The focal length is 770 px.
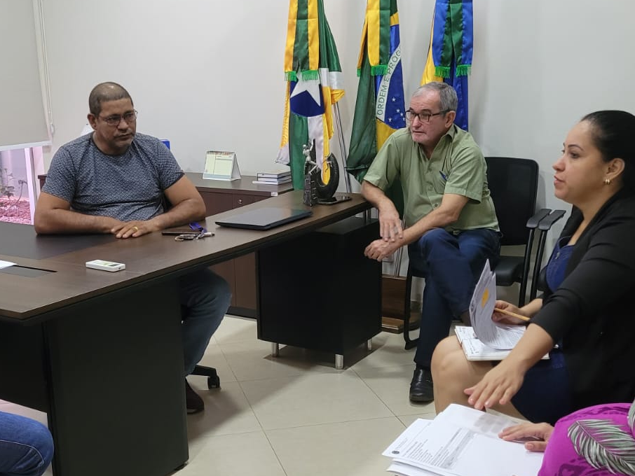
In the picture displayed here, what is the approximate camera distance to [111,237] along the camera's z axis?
9.37ft

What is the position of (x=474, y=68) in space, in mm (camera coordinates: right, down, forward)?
(748, -813, 3860)

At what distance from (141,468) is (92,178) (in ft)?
4.08

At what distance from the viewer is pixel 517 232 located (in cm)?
371

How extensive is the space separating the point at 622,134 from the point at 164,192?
186cm

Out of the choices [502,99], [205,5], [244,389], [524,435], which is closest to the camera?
[524,435]

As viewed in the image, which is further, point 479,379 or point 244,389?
point 244,389

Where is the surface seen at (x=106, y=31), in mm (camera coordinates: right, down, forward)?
(-1374, -1346, 4975)

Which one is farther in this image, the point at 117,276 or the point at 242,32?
the point at 242,32

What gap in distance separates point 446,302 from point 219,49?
7.22 feet

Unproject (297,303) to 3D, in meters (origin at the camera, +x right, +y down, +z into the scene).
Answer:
(-0.09, 0.30, 3.46)

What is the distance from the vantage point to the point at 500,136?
152 inches

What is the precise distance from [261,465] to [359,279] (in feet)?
3.68

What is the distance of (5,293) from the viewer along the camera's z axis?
78.9 inches

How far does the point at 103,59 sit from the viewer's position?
5.02 meters

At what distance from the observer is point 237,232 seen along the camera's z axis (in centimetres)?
282

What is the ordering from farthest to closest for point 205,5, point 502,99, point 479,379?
point 205,5 → point 502,99 → point 479,379

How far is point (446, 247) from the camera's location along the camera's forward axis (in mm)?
3263

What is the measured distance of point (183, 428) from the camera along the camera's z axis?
2.53m

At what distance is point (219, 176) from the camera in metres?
4.35

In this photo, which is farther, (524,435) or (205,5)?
(205,5)

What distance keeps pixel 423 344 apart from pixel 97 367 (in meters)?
1.51

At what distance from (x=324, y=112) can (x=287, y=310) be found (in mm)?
1052
